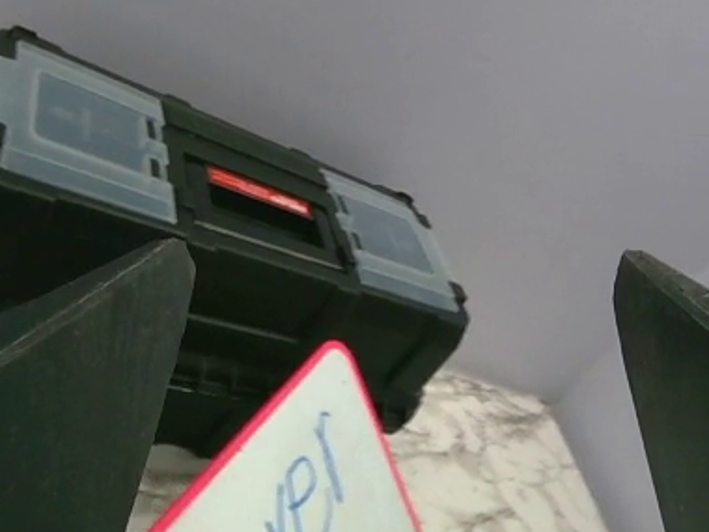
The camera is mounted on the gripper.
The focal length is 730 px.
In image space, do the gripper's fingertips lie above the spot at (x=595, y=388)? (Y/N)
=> Y.
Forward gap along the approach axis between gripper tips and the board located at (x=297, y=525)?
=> 3.4 cm or so.
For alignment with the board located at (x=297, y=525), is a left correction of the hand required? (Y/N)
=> Y.
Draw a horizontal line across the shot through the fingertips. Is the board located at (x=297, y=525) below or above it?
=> The board located at (x=297, y=525) appears below the fingertips in the shot.
